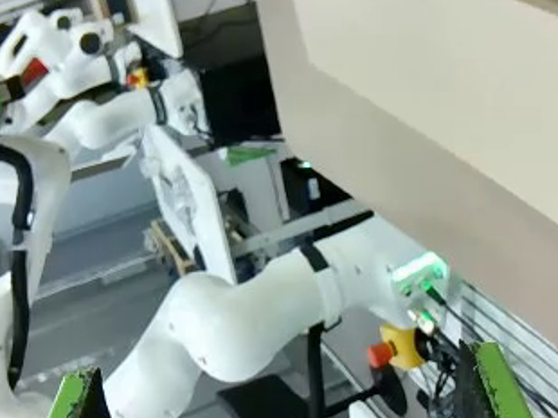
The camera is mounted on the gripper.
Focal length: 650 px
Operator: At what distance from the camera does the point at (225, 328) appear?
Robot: 0.84 meters.
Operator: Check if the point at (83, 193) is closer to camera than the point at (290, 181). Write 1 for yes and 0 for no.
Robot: 0
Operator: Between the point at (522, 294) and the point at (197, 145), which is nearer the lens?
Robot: The point at (522, 294).
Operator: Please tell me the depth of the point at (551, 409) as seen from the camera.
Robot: 0.80 meters.
